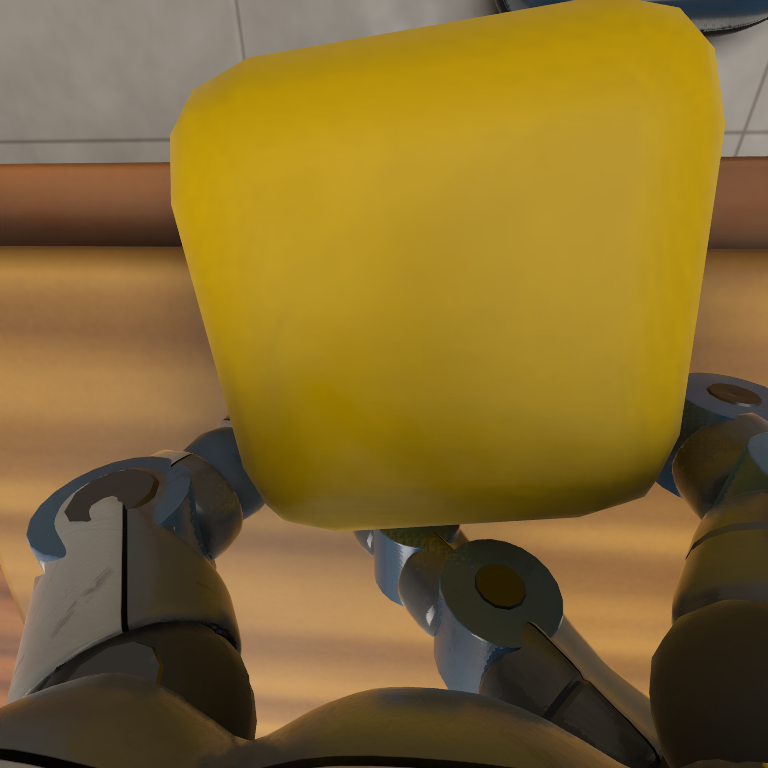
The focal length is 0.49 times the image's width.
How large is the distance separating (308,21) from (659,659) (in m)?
0.917

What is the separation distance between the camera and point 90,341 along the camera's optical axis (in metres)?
0.119

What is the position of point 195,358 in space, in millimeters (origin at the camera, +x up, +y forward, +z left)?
(8, 119, 57)

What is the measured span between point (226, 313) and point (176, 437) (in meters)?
0.083

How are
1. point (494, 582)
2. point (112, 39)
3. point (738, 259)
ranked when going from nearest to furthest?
point (494, 582), point (738, 259), point (112, 39)

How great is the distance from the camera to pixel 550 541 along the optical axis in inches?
5.25

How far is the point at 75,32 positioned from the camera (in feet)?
2.283

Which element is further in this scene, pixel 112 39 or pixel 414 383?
pixel 112 39

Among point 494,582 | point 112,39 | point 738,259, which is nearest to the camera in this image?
point 494,582

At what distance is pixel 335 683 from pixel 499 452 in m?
0.152

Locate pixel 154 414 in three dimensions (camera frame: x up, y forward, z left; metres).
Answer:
(-0.010, 0.126, 0.073)

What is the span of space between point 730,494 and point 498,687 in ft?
0.165

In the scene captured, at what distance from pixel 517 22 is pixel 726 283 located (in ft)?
0.302

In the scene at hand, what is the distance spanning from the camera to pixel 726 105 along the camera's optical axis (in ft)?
2.286

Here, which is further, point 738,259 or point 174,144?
point 738,259

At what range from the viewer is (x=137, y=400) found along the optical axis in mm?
124

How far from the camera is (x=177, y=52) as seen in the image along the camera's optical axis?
2.302 feet

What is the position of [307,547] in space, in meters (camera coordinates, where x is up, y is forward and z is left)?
(-0.058, 0.139, 0.027)

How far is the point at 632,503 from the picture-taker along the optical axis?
12.7cm

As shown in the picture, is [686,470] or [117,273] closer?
[686,470]

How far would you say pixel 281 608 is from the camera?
14.9cm

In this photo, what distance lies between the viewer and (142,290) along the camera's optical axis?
0.371ft

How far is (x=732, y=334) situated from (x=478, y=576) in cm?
9.8
